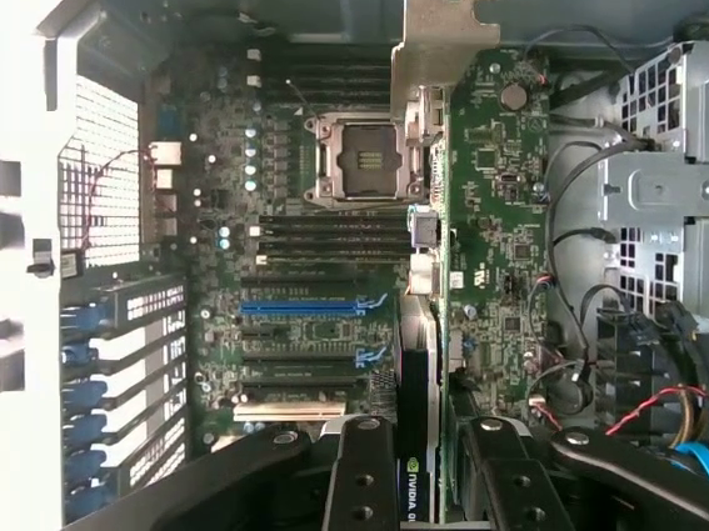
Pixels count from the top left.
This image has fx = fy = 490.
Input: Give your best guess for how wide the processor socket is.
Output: My estimate is 82 mm.
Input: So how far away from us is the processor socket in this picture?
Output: It's 387 mm away.
